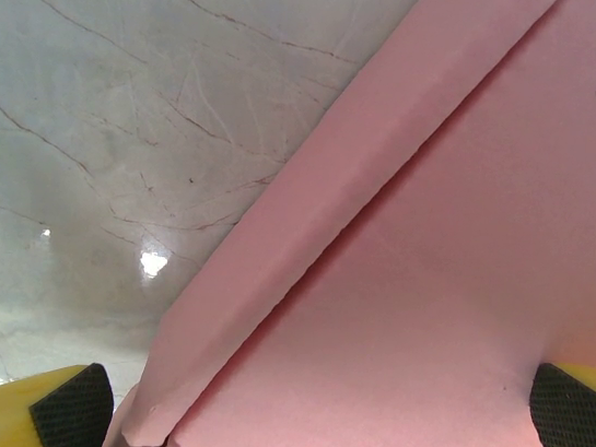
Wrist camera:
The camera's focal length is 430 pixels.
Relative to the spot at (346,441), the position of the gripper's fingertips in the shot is higher.
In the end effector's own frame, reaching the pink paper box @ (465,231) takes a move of 2.5 cm to the right, 3.8 cm up and 0.1 cm back.
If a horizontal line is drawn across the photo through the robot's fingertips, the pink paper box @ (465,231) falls above it.
